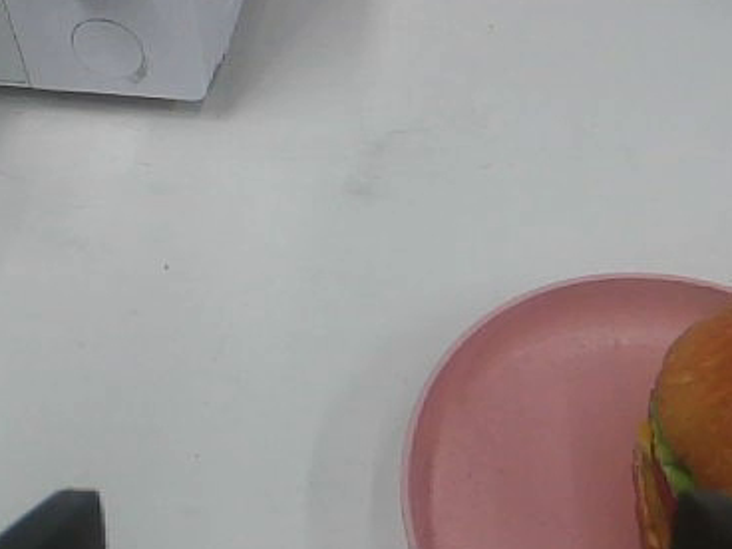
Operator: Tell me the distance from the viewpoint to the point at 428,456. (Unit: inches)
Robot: 15.1 in
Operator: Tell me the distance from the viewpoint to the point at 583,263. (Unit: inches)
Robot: 18.4 in
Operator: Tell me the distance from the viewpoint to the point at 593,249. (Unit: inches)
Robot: 18.7 in
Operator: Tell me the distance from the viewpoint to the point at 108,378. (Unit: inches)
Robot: 16.7 in
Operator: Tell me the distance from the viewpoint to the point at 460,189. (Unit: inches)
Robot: 19.8 in
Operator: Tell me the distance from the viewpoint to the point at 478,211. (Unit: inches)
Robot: 19.3 in
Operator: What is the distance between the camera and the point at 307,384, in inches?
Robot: 16.6 in
